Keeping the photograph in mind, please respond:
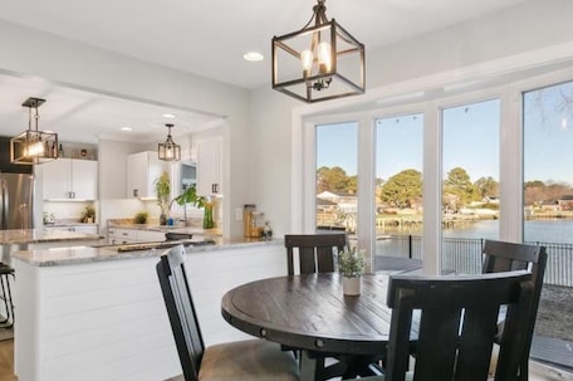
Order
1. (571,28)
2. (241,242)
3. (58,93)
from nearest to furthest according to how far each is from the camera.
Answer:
(571,28) < (241,242) < (58,93)

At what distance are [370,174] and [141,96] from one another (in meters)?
2.05

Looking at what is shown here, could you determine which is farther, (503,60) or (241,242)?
(241,242)

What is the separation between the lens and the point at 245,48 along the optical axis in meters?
3.17

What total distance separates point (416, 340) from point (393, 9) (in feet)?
7.07

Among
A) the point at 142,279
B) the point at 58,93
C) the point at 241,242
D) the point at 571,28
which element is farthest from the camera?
the point at 58,93

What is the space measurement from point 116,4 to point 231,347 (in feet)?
7.17

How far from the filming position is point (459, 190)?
2825 mm

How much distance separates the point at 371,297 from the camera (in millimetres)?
1961

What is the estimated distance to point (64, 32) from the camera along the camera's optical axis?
286cm

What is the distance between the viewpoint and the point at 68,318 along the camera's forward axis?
8.07 feet

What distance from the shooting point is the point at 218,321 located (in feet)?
11.0

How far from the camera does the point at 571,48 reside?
2.23 meters

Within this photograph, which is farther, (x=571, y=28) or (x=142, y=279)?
(x=142, y=279)

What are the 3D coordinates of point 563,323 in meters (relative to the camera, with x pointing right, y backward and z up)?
(1.78, -2.35, -0.86)

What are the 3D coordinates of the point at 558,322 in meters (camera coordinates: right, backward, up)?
(1.77, -2.37, -0.86)

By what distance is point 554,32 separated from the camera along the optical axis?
7.56 ft

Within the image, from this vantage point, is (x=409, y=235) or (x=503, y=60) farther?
(x=409, y=235)

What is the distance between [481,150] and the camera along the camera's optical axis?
273 centimetres

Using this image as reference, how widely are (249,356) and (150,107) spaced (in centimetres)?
390

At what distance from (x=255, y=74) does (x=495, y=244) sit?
2592 mm

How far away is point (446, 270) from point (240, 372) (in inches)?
73.7

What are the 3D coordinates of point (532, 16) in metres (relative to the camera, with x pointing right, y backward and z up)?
(1.52, -2.40, 1.07)
